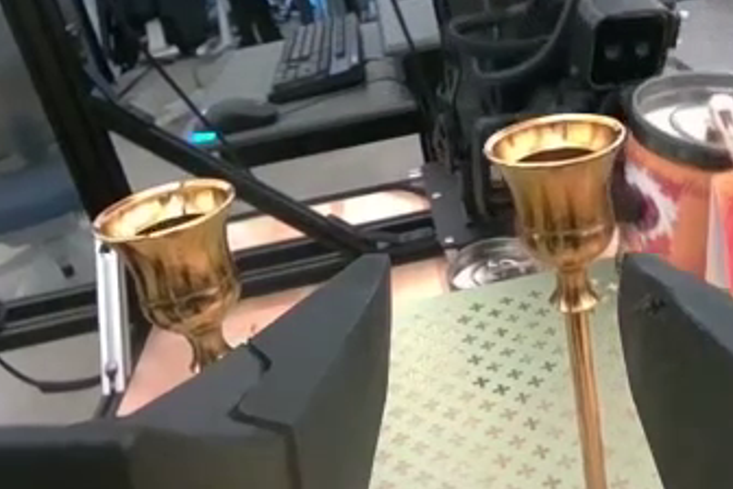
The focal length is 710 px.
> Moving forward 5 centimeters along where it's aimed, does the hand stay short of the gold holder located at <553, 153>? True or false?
True.
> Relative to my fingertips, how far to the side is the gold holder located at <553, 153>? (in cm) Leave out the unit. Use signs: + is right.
1.5
